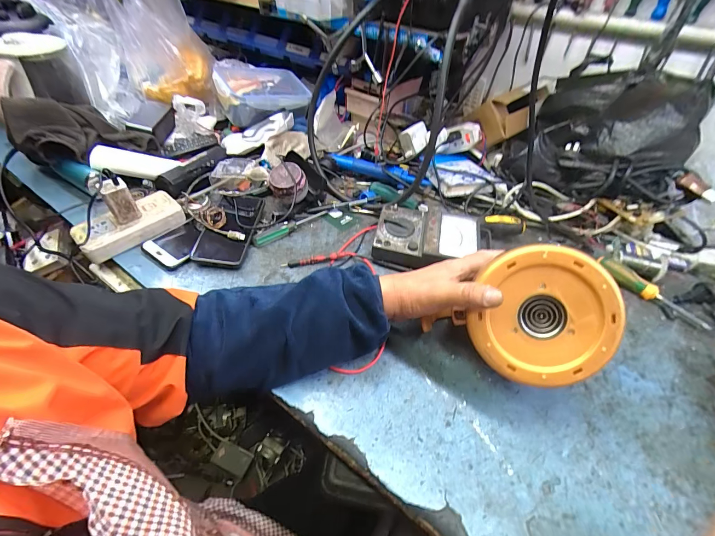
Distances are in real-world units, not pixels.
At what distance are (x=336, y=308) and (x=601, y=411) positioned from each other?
326 mm

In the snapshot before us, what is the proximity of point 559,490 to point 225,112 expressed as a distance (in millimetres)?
867

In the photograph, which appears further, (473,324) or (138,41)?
(138,41)

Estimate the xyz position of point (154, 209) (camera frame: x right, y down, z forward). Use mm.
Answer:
(-324, -94, 540)

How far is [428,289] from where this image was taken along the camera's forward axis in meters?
0.364

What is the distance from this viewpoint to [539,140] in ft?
2.034

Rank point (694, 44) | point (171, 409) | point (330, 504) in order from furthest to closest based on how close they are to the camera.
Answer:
1. point (330, 504)
2. point (694, 44)
3. point (171, 409)

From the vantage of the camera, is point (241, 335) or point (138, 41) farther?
point (138, 41)

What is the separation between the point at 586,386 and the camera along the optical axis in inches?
16.04

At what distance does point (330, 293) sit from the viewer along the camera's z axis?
361mm

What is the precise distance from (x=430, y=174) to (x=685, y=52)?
0.458 m

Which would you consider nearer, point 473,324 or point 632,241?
point 473,324

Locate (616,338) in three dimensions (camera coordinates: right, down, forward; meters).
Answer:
(0.245, 0.066, 0.319)

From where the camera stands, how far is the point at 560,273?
1.076 feet

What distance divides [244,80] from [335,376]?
0.703 m

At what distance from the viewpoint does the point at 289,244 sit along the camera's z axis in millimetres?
563

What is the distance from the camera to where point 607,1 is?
0.597m

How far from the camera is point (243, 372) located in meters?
0.351

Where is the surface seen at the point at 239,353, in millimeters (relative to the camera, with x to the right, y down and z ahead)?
(-121, 88, 346)

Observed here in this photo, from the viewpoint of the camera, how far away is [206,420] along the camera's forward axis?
3.400ft

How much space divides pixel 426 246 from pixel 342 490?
34.4 centimetres

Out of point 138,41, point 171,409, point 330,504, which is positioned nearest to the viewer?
point 171,409

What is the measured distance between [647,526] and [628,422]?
101mm
